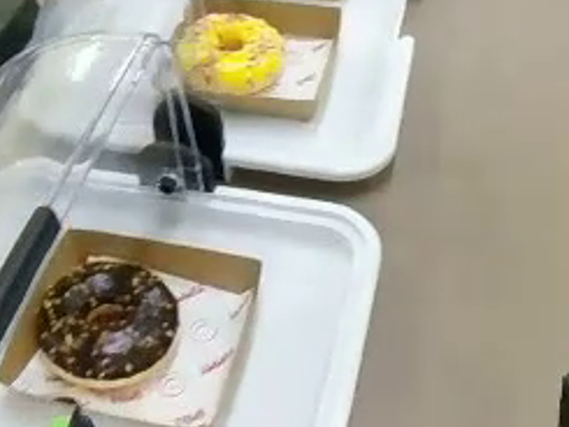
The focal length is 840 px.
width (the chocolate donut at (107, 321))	9 centimeters
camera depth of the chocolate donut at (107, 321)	52 centimeters
